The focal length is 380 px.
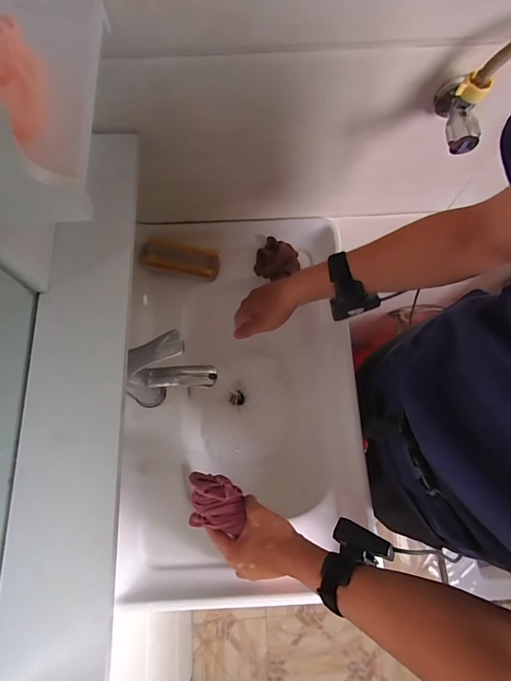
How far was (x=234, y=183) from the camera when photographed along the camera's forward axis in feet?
1.945

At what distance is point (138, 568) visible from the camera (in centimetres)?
54.9

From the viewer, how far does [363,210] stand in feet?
2.263

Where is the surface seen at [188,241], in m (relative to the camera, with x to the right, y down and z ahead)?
(-0.120, -0.178, 0.685)

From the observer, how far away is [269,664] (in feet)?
4.128

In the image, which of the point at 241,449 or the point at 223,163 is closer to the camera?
the point at 223,163

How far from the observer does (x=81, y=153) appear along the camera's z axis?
300 millimetres

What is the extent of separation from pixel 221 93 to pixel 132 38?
10.7cm

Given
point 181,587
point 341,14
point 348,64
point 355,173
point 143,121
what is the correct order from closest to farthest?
point 341,14 → point 348,64 → point 143,121 → point 181,587 → point 355,173

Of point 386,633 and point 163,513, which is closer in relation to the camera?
point 386,633

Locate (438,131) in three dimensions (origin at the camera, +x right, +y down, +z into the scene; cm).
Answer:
(25.3, -29.0, 52.5)

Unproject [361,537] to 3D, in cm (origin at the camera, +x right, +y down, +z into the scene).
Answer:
(13.3, 24.7, 47.5)

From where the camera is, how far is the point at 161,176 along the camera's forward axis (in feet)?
1.865

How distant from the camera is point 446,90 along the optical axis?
45.5 cm

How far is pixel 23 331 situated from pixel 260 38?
1.403 feet

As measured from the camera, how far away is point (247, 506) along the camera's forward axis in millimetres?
544

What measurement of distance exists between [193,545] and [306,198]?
1.916ft

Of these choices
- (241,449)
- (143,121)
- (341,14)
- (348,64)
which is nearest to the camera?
(341,14)

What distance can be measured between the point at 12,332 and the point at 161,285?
285 millimetres

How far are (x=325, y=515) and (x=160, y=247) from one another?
0.520 meters

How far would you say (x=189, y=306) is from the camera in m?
0.721

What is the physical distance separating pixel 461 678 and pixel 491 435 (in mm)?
206

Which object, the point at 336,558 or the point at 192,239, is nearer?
the point at 336,558
